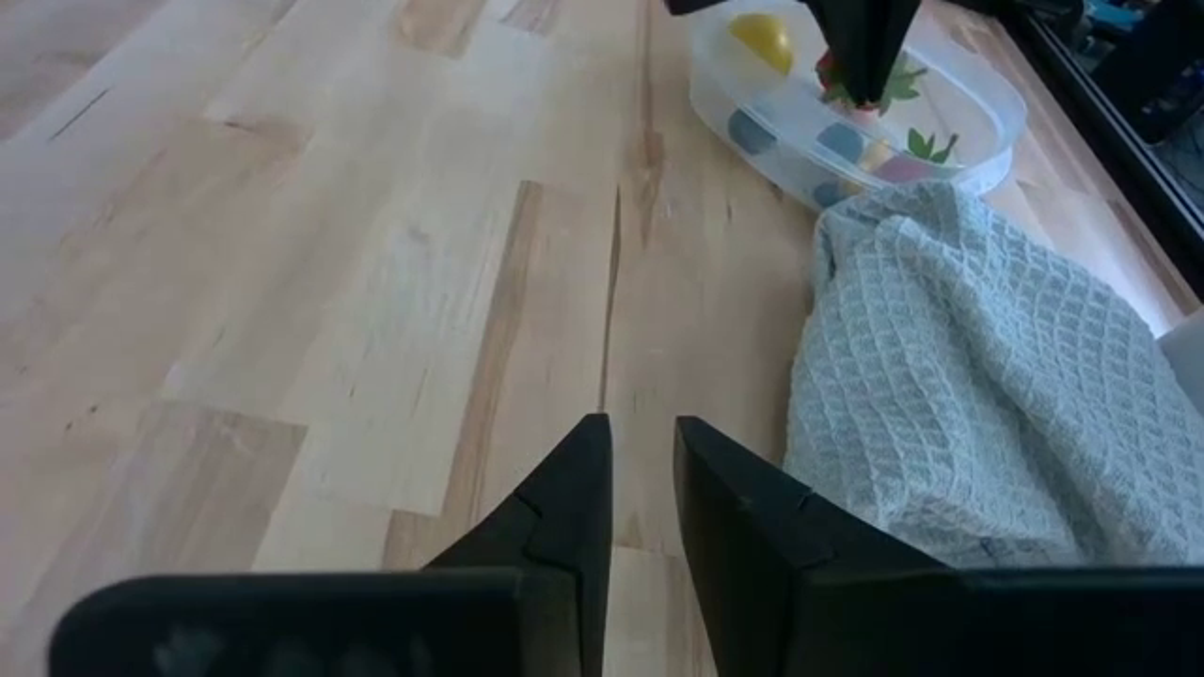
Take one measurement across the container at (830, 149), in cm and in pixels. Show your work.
Actual size ≈ 18.1 cm
Opposite edges: (691, 92), (1022, 128)
Apparent size = √((1022 - 691)² + (128 - 92)²) = 333 px
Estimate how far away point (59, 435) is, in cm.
16.3
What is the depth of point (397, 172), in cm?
25.3
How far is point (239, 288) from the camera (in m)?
0.20
